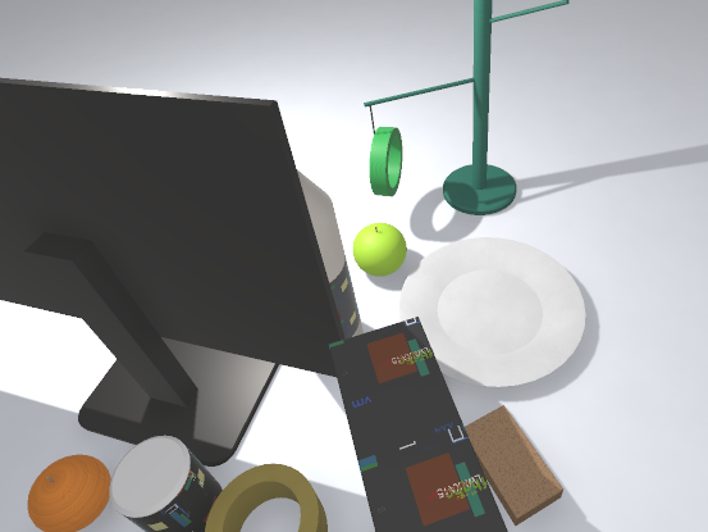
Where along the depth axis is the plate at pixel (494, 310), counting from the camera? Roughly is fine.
approximately 71 cm
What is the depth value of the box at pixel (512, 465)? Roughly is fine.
approximately 55 cm
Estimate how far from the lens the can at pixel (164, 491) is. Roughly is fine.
approximately 51 cm
